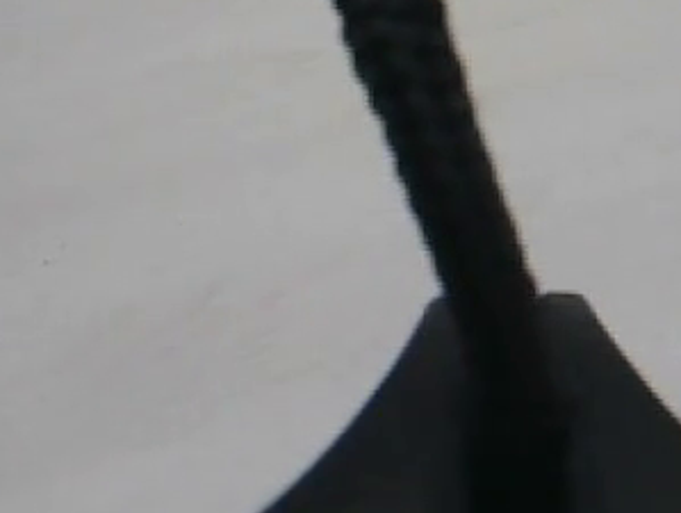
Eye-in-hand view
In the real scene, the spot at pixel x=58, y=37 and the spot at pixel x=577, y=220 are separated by 0.170 m, point to point.
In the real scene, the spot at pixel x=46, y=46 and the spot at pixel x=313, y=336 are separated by 0.138 m, point to point.
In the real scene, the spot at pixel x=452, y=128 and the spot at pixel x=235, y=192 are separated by 0.190 m, point to point.
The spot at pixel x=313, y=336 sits 0.243 m from the camera.
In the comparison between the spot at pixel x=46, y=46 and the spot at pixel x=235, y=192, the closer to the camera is the spot at pixel x=235, y=192.
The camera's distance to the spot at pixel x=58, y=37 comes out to 0.328 m.
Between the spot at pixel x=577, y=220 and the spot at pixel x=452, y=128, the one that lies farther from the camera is the spot at pixel x=577, y=220.
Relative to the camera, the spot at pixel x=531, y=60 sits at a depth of 0.261 m.
